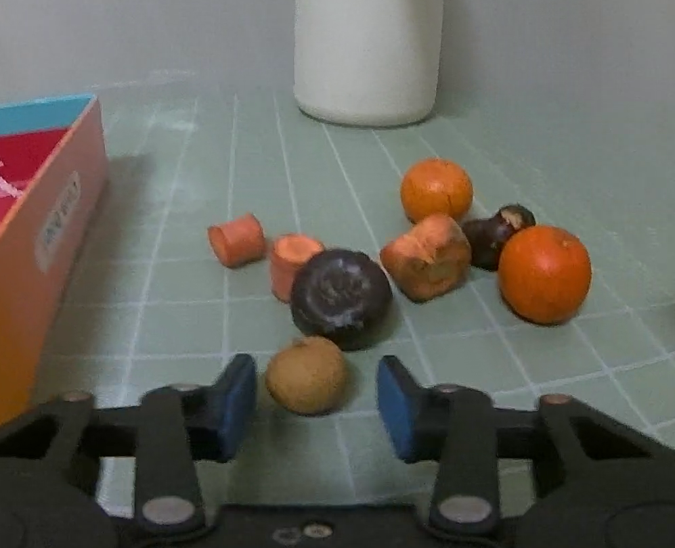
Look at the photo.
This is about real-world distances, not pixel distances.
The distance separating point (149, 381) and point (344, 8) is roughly 30.6 cm.
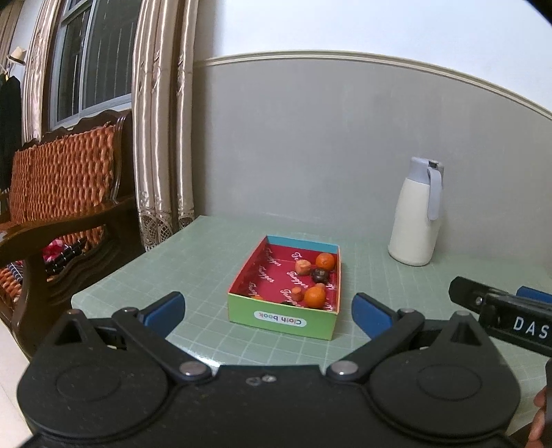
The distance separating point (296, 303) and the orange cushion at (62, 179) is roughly 116.2 cm.
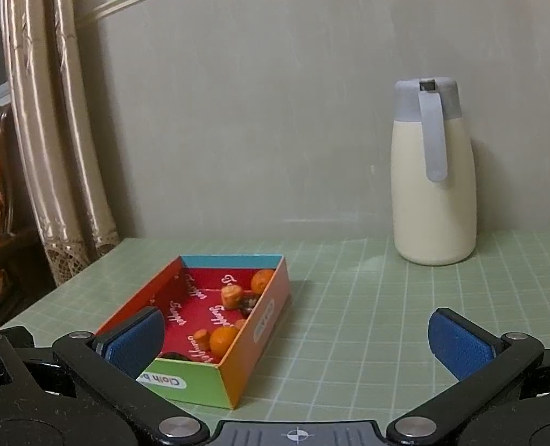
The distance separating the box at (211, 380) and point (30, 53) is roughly 78.9 cm.
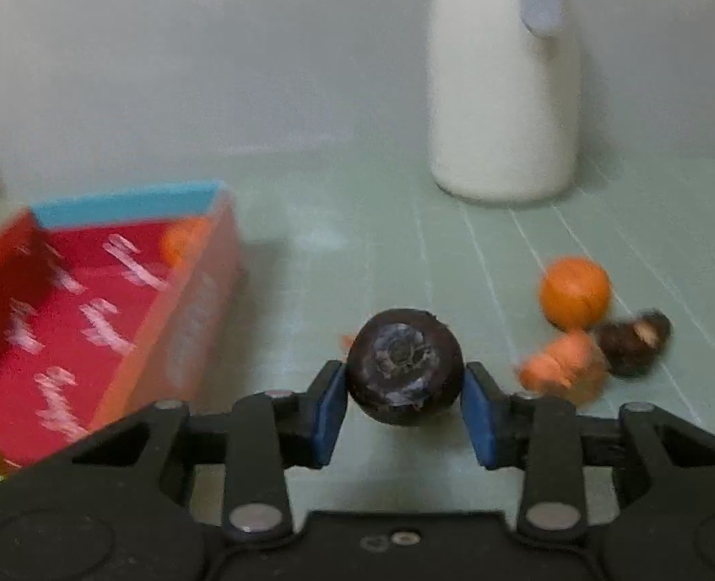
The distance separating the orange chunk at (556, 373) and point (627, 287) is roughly 12.7 cm.
